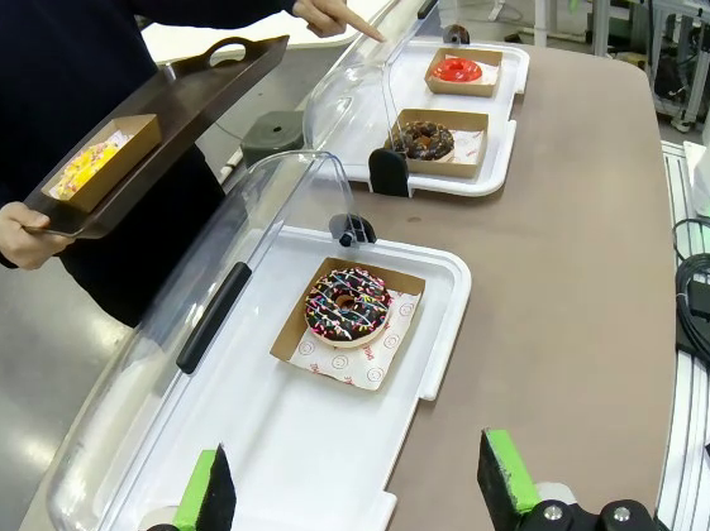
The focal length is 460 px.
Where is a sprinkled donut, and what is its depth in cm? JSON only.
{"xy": [348, 302], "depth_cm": 49.6}
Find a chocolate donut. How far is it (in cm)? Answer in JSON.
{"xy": [424, 139], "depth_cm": 64.2}
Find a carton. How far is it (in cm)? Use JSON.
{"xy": [143, 129], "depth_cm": 44.7}
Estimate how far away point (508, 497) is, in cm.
10.3
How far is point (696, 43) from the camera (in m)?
1.492
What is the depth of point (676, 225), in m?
0.669
